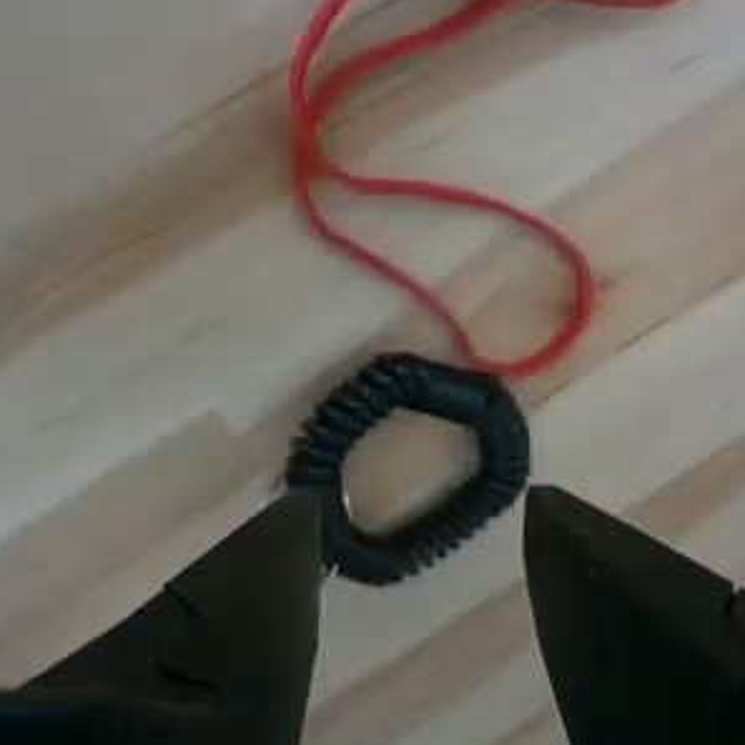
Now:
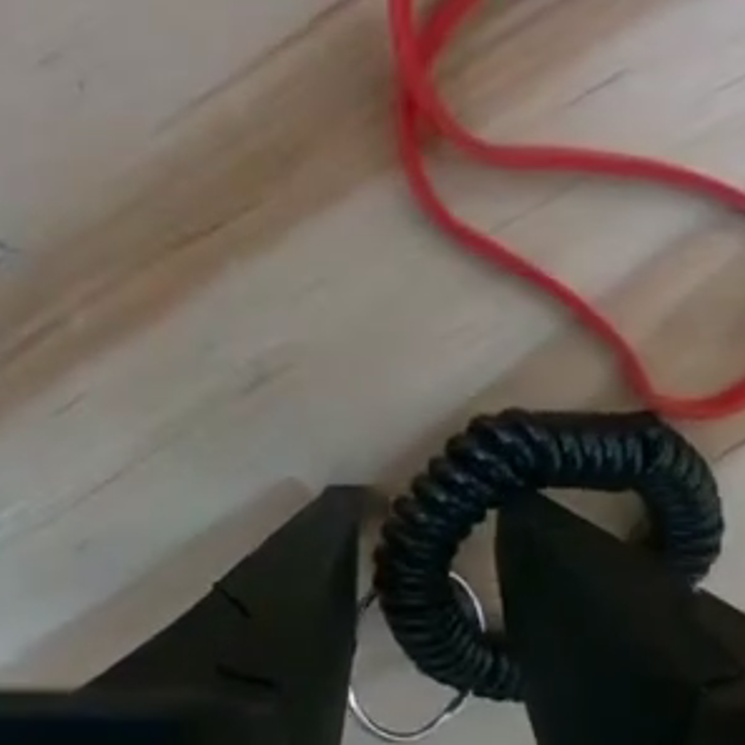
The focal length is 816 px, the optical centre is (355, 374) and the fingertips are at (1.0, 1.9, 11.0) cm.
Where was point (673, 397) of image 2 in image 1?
[492, 360]
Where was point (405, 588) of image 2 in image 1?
[309, 484]
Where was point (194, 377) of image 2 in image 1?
[149, 330]
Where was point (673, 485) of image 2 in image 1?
[501, 427]
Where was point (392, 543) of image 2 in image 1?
[299, 451]
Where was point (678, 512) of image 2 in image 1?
[502, 450]
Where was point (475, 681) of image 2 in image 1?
[351, 560]
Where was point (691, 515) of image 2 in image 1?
[510, 453]
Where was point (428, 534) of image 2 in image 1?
[327, 445]
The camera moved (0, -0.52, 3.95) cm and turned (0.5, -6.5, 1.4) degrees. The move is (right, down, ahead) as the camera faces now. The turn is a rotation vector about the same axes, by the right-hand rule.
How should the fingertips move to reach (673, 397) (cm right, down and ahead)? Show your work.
In image 1: (492, 360)
Lens distortion: small
Corrected for the turn = (492, 360) rotated by (-0.5, 6.5, -1.4) degrees = (589, 362)
Parallax in x = 589 - 673 = -84 px
Pixels from centre = 589 - 355 = 234 px
Depth = (focal length × move right - pixels from centre × move ahead) / parallax = (816 × 0 - 234 × 3.95) / (-84) = (0 - 924.3) / (-84) = -924.3 / (-84) = 11.0 cm
Right of the camera = (x - centre x) × depth / focal length = (673 - 355) × 11.0 / 816 = 4.3 cm
Down from the camera = (y - centre y) × depth / focal length = (397 - 374) × 11.0 / 816 = 0.3 cm
From the fingertips = (right, down, depth) - fingertips = (4.3, 0.3, 11.0) - (1.0, 1.9, 11.0) = (3.3, -1.6, 0.0) cm
Between the fingers? maybe
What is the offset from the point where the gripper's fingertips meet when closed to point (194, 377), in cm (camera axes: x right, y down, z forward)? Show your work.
In image 1: (149, 330)
Lens distortion: small
Corrected for the turn = (149, 330) rotated by (-0.5, 6.5, -1.4) degrees = (244, 342)
Parallax in x = 244 - 194 = 50 px
Pixels from centre = 244 - 355 = -111 px
Depth = (focal length × move right - pixels from centre × move ahead) / parallax = (816 × 0 - (-111) × 3.95) / 50 = (0 - (-438.45)) / 50 = 438.45 / 50 = 8.8 cm
Right of the camera = (x - centre x) × depth / focal length = (194 - 355) × 8.8 / 816 = -1.7 cm
Down from the camera = (y - centre y) × depth / focal length = (377 - 374) × 8.8 / 816 = 0.0 cm
From the fingertips = (right, down, depth) - fingertips = (-1.7, 0.0, 8.8) - (1.0, 1.9, 11.0) = (-2.7, -1.9, -2.2) cm
Between the fingers? no
